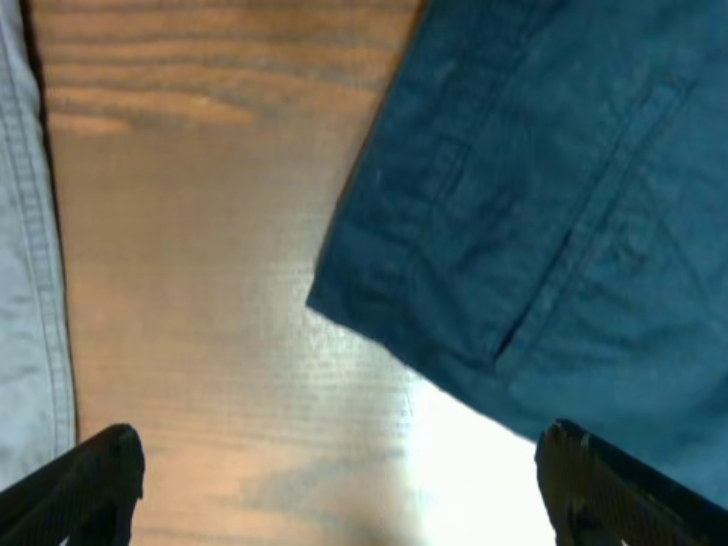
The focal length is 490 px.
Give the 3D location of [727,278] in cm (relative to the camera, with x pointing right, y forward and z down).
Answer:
(16.5, 23.0, 0.2)

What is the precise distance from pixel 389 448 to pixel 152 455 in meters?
0.141

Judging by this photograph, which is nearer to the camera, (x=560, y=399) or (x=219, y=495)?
(x=560, y=399)

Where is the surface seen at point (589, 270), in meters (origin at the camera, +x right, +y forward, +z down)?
(0.104, 0.233, -0.001)

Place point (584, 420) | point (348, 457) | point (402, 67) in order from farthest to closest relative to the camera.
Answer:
point (348, 457), point (584, 420), point (402, 67)

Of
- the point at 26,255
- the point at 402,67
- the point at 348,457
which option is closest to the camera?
the point at 402,67

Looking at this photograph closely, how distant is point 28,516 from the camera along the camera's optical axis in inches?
2.34

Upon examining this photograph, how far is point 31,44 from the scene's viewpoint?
21.4 cm

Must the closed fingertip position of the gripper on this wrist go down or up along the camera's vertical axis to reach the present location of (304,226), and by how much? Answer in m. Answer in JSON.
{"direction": "up", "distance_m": 0.056}

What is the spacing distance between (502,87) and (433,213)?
0.060m

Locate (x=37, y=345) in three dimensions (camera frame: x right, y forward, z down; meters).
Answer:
(-0.174, 0.252, 0.038)

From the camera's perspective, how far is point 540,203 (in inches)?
8.83

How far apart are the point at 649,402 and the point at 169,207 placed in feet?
0.839

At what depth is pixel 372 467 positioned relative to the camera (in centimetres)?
27.9

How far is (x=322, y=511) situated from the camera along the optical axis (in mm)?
292

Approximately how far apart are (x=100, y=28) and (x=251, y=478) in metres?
0.247

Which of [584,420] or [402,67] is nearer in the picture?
[402,67]

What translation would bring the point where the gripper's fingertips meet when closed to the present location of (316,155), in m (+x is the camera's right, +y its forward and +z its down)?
(-0.017, 0.129, -0.087)

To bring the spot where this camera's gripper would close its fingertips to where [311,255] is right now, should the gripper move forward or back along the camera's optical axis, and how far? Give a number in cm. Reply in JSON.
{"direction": "forward", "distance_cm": 14.5}

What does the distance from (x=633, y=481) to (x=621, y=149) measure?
0.182 metres

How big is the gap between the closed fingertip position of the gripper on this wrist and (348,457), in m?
0.196

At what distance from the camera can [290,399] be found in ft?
0.879

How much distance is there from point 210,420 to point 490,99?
221mm

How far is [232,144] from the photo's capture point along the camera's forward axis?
224 millimetres

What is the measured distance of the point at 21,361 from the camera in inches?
9.98

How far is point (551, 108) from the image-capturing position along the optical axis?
211 millimetres

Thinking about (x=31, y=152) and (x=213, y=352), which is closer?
(x=31, y=152)
